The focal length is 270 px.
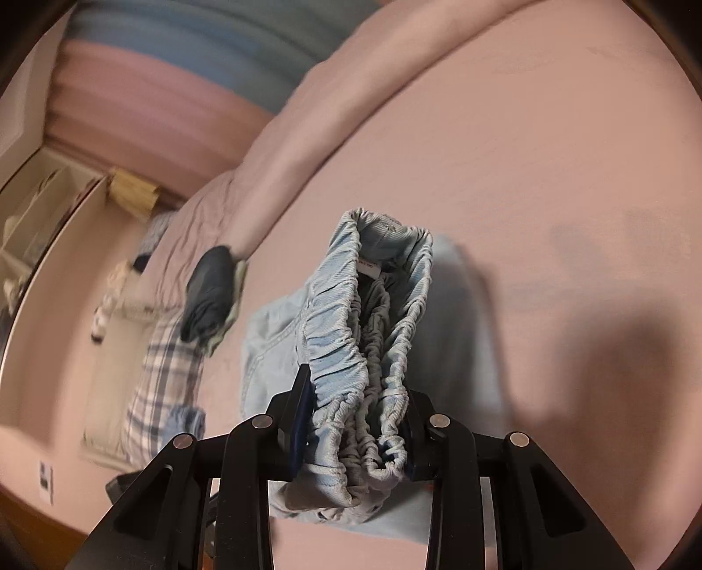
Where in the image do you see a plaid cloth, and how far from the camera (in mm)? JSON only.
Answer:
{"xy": [162, 377], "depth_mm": 628}

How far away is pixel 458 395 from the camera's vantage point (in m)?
0.125

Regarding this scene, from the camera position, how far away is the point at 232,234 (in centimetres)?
63.4

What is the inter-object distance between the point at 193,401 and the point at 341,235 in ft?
2.465

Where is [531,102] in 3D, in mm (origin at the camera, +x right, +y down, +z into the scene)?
(148, -161, 140)

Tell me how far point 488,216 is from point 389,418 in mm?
137

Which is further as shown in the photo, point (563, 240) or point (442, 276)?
point (442, 276)

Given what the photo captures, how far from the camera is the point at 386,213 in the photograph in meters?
0.244

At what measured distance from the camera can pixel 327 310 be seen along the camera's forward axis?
9.7 cm

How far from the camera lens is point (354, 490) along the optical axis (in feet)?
0.235

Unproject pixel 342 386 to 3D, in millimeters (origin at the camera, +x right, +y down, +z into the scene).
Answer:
(-3, 28, 85)

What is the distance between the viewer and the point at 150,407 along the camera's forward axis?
58.5 centimetres

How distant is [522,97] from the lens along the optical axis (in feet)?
0.486

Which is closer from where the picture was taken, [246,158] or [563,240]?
[563,240]

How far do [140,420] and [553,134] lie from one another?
1.012 m

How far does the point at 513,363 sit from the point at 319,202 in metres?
0.370

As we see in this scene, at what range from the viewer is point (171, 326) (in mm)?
727

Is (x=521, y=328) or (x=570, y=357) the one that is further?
(x=521, y=328)
